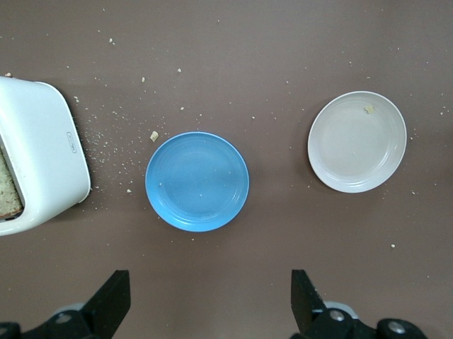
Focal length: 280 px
How far sideways must you move the gripper to be aligned with the blue plate at 197,174? No need to be exact. Left: 53 millimeters.
Q: lateral offset of the bread slice at 11,206 from the end effector's fingertips. No need to be exact. Left: 283 millimeters.
Determine if the end effector, advanced 100 millimeters along its pointing direction, would still be short of the bread slice at 11,206. Answer yes or no. Yes.
Would the gripper still be short of the blue plate at 197,174 after advancing 180 millimeters in the direction it points? Answer yes or no. Yes.
